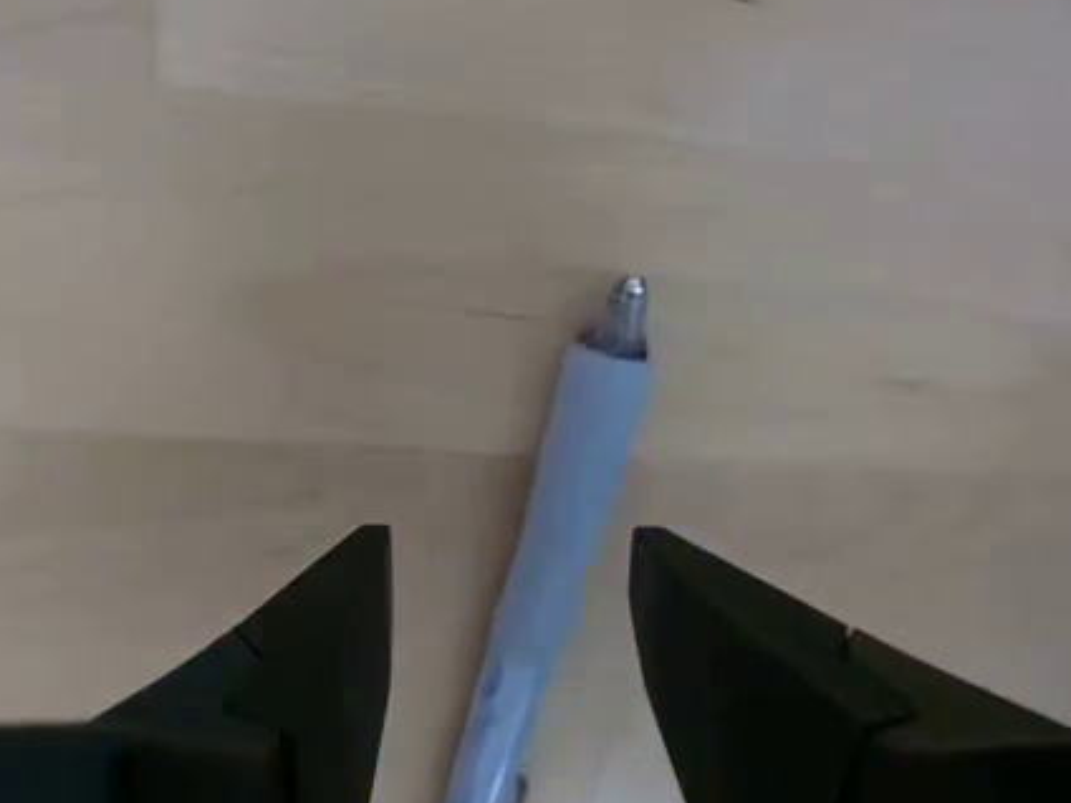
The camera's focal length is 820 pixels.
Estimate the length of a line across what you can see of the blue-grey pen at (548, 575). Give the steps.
Physical size ≈ 1.2 cm
Endpoints: (513, 566), (583, 585)
Size in the image = √((583 − 513)² + (585 − 566)²) = 73 px
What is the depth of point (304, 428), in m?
0.127
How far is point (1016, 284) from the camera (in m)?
0.132
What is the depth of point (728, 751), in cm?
7.7
